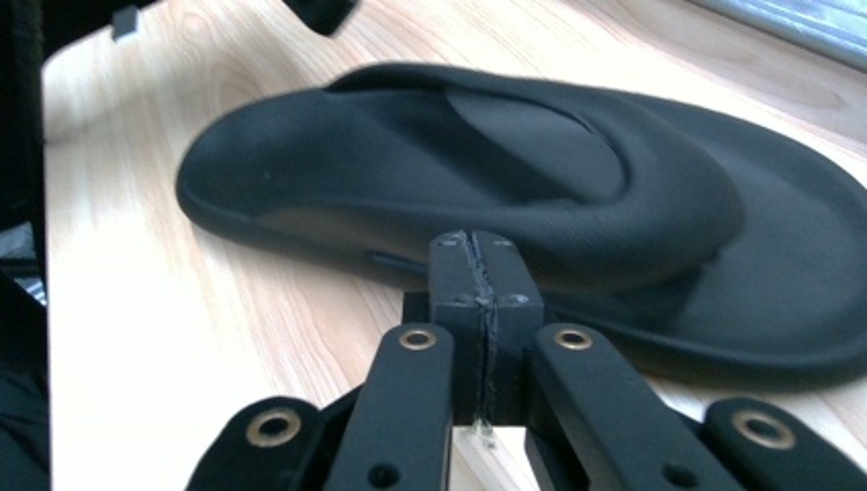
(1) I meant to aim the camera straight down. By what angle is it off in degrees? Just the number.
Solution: 34
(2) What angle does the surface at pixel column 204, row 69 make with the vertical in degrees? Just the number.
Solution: 90
